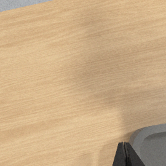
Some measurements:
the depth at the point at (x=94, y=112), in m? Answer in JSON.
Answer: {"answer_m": 0.206}
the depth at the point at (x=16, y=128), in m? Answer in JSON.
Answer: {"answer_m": 0.226}
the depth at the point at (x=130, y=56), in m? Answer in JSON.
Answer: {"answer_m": 0.219}
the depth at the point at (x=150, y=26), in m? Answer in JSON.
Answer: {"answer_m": 0.226}
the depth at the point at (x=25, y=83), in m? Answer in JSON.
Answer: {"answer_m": 0.244}
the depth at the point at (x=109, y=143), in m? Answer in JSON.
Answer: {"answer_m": 0.190}
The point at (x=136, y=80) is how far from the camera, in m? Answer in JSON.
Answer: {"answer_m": 0.206}
